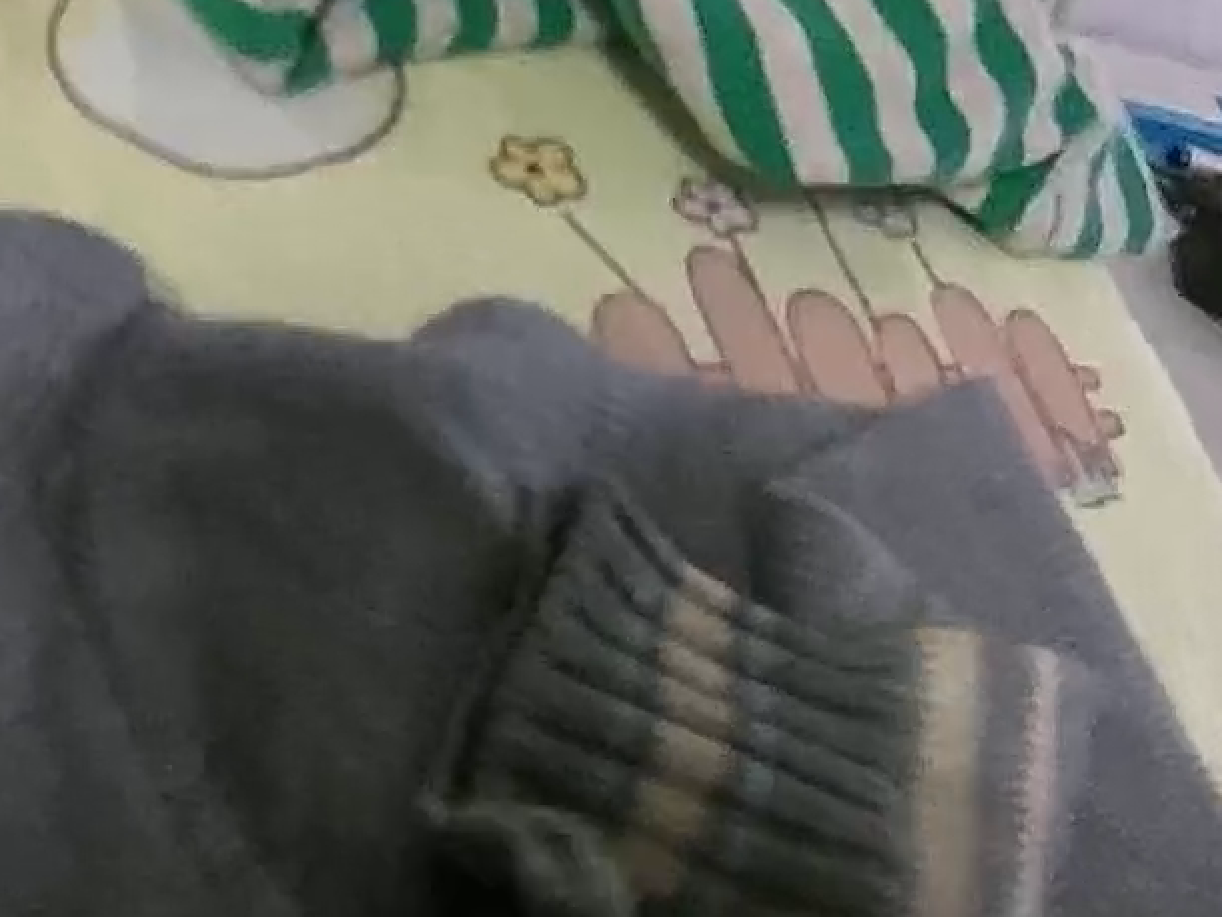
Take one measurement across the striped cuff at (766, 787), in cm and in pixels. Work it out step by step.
Physical span ≈ 7.3 cm
Endpoints: (490, 688), (1046, 888)
Apparent span = √((1046 − 490)² + (888 − 688)²) = 591 px
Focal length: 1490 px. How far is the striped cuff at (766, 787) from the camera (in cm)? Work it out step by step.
Distance from the camera = focal length × physical span ÷ apparent span = 1490 × 7.3 ÷ 591 = 18.4 cm
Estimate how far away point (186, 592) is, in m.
0.182
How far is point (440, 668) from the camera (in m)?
0.180
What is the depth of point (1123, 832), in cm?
20.8
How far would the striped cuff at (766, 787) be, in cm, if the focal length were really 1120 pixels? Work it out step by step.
Distance from the camera = focal length × physical span ÷ apparent span = 1120 × 7.3 ÷ 591 = 13.8 cm
